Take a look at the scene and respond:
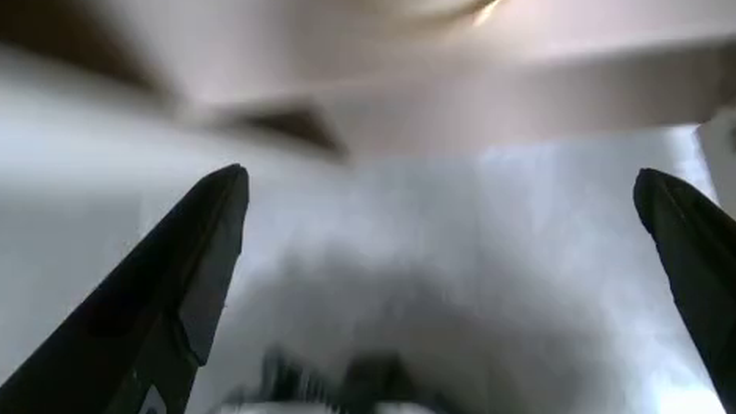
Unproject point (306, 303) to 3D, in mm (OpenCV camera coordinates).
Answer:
(-89, 143, 782)

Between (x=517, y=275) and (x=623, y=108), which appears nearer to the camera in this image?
(x=623, y=108)

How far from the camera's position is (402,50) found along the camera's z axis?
316 millimetres

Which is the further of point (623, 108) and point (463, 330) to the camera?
point (463, 330)

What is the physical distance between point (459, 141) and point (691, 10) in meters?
0.33

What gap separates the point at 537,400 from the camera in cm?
66.1

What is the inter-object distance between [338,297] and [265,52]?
47.8cm

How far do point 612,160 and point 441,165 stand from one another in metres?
0.22

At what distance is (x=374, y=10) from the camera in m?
0.32

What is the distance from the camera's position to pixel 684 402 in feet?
1.96

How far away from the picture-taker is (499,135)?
563 mm

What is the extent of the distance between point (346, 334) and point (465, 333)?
0.577 ft

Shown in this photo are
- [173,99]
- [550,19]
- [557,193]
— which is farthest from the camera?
[557,193]

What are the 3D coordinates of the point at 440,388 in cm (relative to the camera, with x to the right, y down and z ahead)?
(10.1, 24.8, 70.8)

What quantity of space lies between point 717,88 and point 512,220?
1.018 feet

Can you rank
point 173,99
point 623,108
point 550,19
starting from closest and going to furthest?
1. point 550,19
2. point 173,99
3. point 623,108

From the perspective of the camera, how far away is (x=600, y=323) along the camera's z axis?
0.63 meters

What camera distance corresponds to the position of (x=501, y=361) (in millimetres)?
679

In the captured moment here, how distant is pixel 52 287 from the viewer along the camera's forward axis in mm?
732

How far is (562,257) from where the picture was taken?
651 mm

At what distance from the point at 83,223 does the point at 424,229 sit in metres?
0.49

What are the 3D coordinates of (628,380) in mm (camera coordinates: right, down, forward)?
(324, 216, 620)

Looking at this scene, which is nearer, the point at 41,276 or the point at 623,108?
the point at 623,108
